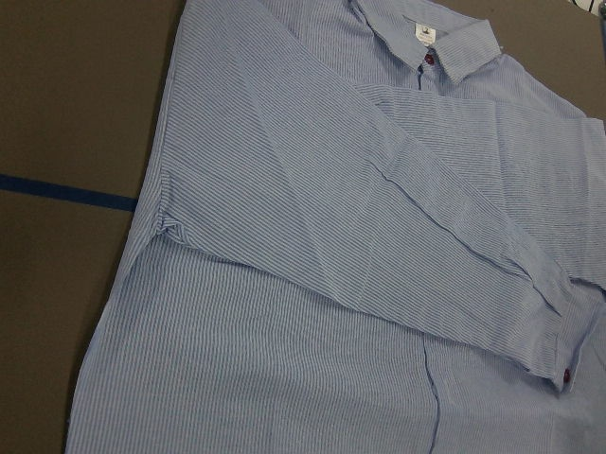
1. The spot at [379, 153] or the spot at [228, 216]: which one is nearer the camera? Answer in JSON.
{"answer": "spot at [228, 216]"}
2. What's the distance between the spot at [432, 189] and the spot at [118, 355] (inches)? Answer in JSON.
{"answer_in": 11.7}
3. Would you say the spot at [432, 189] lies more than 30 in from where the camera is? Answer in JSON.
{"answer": false}
